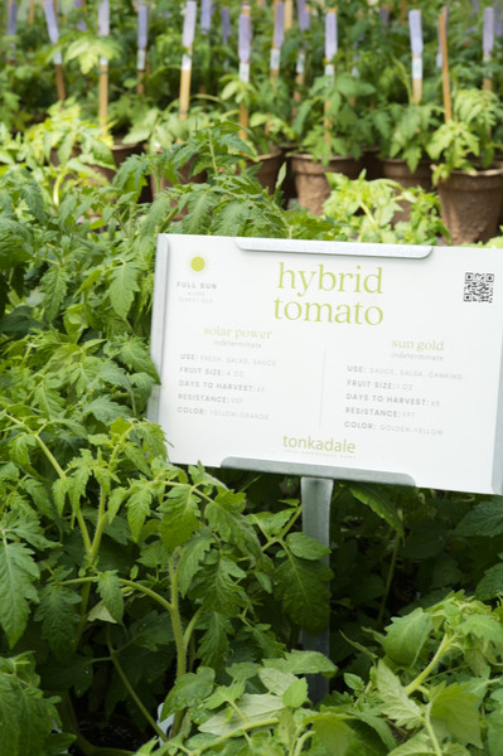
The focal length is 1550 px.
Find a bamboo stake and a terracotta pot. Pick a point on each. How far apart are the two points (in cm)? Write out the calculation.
Bamboo stake: at (445, 66), depth ≈ 309.6 cm
Terracotta pot: at (318, 180), depth ≈ 328.4 cm
Gap across the image ≈ 32.1 cm
Depth gap = 328.4 − 309.6 = 18.8 cm
Total distance = √(gap across the image² + depth gap²) = √(32.1² + 18.8²) = 37.2 cm
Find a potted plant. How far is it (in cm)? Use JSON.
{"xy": [330, 135], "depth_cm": 321.7}
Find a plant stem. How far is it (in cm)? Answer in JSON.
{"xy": [132, 691], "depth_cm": 182.4}
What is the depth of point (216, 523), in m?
1.708
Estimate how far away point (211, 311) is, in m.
1.856
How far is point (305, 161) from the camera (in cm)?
328.4
